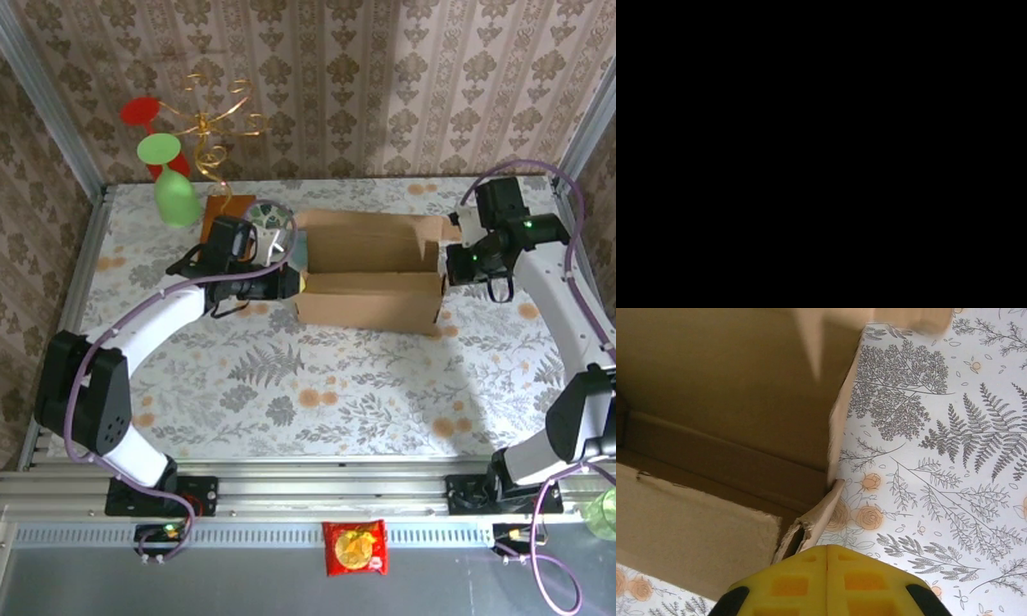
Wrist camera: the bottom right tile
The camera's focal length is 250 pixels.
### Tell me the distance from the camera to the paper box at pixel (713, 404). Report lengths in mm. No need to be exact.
roughly 254 millimetres

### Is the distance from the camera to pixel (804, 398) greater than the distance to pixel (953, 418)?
no

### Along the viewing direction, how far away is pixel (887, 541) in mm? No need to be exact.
roughly 270 millimetres

